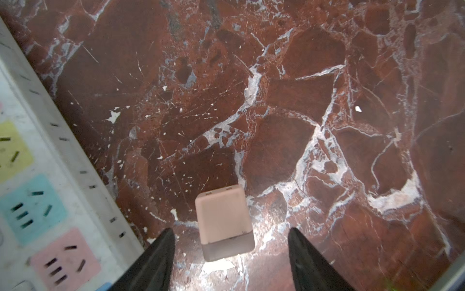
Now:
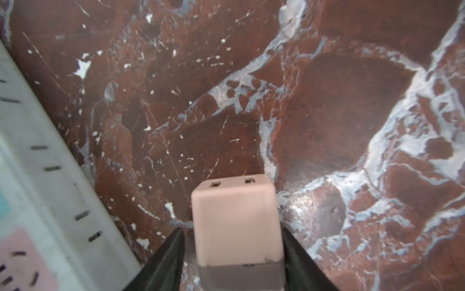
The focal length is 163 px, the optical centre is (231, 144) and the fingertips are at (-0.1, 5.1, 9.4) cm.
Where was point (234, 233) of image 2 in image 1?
[222, 219]
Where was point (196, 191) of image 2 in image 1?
[198, 197]
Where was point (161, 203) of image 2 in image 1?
[168, 210]
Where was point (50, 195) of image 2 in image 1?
[95, 204]
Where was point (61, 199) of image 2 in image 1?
[101, 208]
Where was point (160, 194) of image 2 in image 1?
[167, 203]
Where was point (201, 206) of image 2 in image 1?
[202, 206]
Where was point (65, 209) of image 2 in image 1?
[104, 214]
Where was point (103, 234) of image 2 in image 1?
[126, 234]
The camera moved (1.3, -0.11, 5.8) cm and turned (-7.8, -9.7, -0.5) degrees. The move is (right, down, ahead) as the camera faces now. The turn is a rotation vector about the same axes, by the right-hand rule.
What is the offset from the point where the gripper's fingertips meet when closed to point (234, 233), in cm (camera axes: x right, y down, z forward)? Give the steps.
Same point in image 1: (222, 219)
Lens distortion: small
Without the rotation = (222, 219) rotated by (7.8, 9.7, 0.5) degrees = (249, 194)
Shift in y = 194 - 233 = -39 px
Pixels from centre = 194 - 144 = 50 px
Depth = (focal length · move down - pixels from centre · move ahead) / shift = (163 · (-0.11) - 50 · 5.8) / (-39) = (-17.93 - 290) / (-39) = -307.93 / (-39) = 7.9 cm
Right of the camera ≈ 0.1 cm
Down from the camera ≈ 4.0 cm
Offset = (right, down, depth) - fingertips = (0.1, 4.0, 7.9) - (-0.1, 5.1, 9.4) = (0.2, -1.1, -1.5) cm
If I closed now, would that point be between the fingertips? maybe
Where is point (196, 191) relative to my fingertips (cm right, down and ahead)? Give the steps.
Same point in image 1: (198, 197)
Lens distortion: small
Without the rotation = (198, 197) rotated by (7.8, 9.7, 0.5) degrees = (226, 172)
Shift in x = 226 - 196 = 30 px
Pixels from centre = 226 - 231 = -5 px
Depth = (focal length · move right - pixels from centre · move ahead) / shift = (163 · 1.3 - (-5) · 5.8) / 30 = (211.9 - (-29)) / 30 = 240.9 / 30 = 8.0 cm
Right of the camera = (x - centre x) · depth / focal length = (196 - 231) · 8.0 / 163 = -1.7 cm
Down from the camera = (y - centre y) · depth / focal length = (191 - 144) · 8.0 / 163 = 2.3 cm
Offset = (right, down, depth) - fingertips = (-1.7, 2.3, 8.0) - (-0.1, 5.1, 9.4) = (-1.6, -2.8, -1.4) cm
If I closed now, would that point be between the fingertips? no
